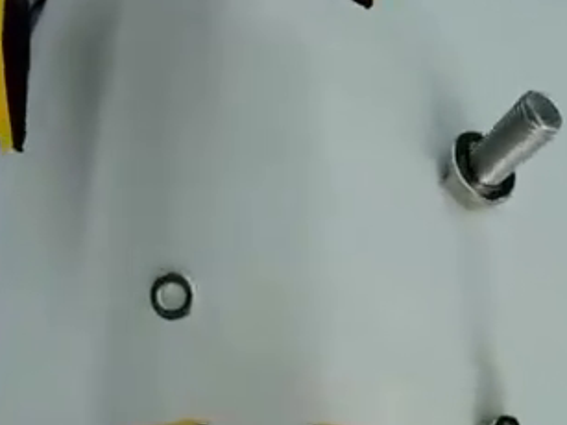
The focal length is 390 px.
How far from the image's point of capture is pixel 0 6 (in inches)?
2.93

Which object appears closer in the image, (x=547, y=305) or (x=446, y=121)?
(x=547, y=305)

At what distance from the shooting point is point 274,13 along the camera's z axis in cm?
21.1

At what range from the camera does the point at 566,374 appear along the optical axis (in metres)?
0.15

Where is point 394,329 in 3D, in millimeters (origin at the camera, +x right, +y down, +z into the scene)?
(47, 47, 153)

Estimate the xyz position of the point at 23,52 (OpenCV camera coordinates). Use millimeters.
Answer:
(-73, -49, 89)

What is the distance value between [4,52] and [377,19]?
203mm

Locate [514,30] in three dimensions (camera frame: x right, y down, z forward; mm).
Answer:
(171, -137, 230)

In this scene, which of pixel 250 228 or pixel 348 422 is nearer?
pixel 348 422

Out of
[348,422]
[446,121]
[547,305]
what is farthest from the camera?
[446,121]

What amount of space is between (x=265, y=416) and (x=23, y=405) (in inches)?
4.28

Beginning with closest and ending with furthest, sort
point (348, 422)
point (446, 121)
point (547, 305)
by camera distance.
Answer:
point (348, 422), point (547, 305), point (446, 121)

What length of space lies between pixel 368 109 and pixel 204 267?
0.11 m

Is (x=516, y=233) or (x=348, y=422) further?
(x=516, y=233)

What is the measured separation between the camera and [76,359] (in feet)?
0.46

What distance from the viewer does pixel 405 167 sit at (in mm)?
179

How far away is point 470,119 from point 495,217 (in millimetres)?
56

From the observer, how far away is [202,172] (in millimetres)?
172

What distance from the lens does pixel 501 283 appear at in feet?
0.53

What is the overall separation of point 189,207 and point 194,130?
40 mm

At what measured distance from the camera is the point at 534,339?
15.4 cm

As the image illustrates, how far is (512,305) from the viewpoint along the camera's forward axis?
159mm

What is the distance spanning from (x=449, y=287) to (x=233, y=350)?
97mm
